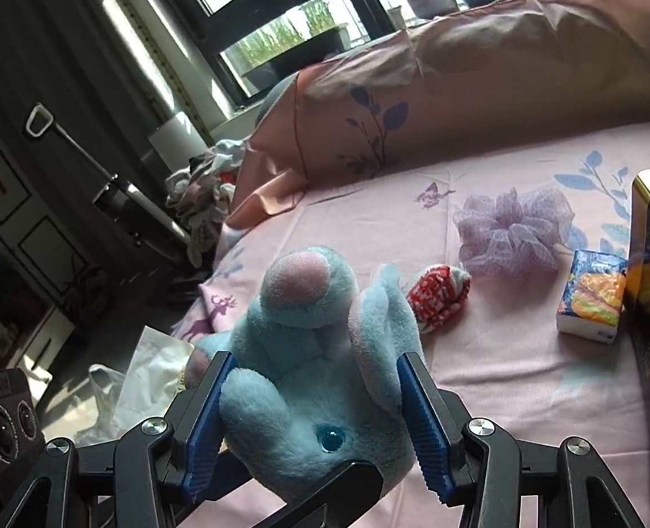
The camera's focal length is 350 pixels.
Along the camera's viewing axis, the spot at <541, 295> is 26.0 cm out.
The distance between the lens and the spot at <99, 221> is 183.2 cm.
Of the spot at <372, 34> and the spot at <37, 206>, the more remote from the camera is the spot at <37, 206>.
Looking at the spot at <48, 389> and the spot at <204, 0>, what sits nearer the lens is the spot at <204, 0>.
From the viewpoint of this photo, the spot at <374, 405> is 10.7 cm away.
